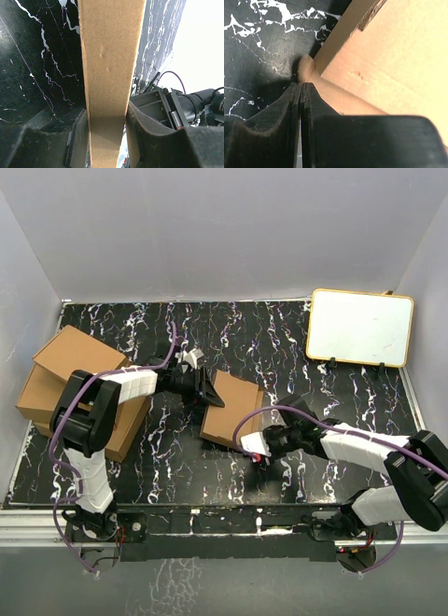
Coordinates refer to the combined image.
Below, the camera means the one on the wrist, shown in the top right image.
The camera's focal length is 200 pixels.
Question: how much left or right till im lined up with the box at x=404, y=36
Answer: right: 69 millimeters

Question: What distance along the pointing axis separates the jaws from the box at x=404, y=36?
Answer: 15 millimeters

